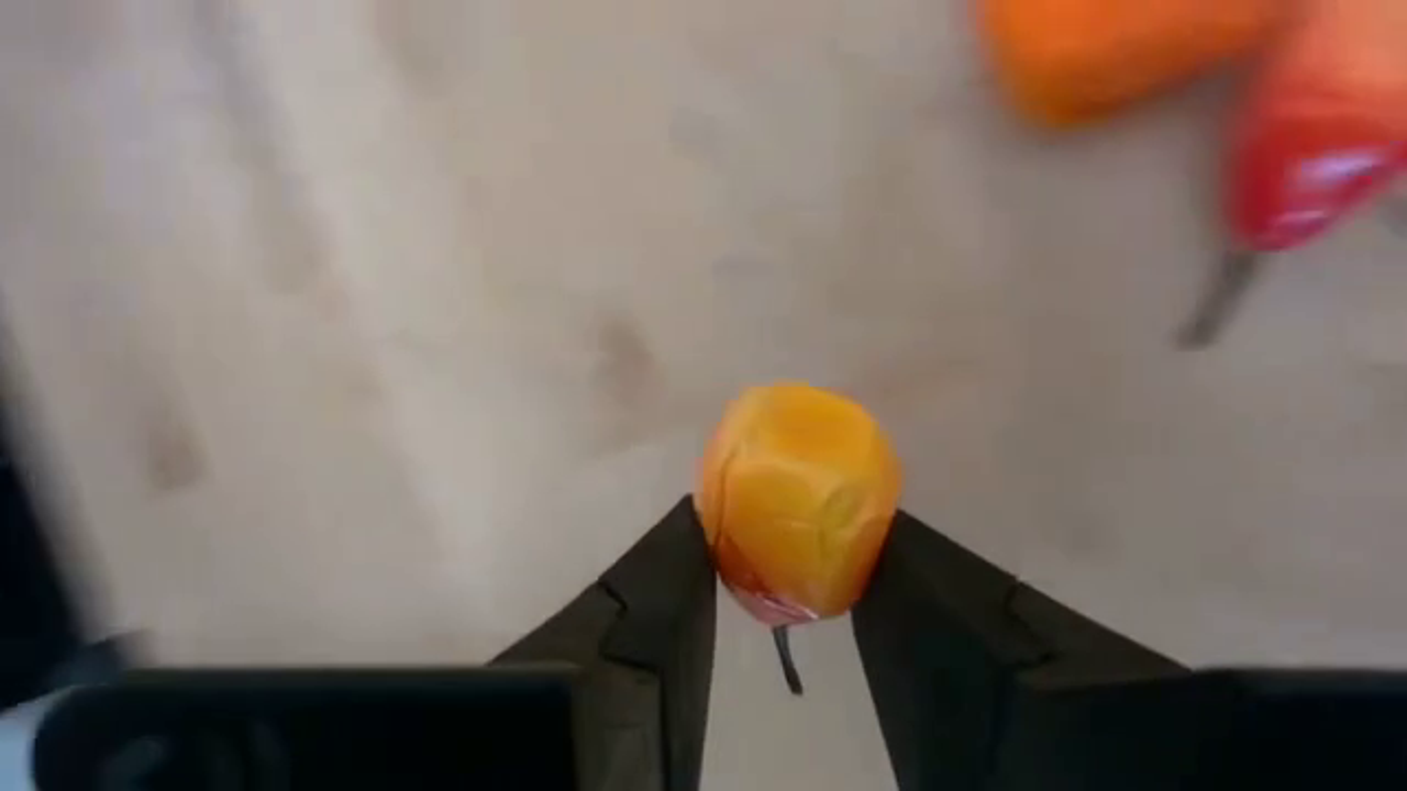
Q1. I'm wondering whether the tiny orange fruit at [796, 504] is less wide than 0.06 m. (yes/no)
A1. Yes

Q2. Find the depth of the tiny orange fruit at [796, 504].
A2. The camera is 0.084 m from the tiny orange fruit at [796, 504].

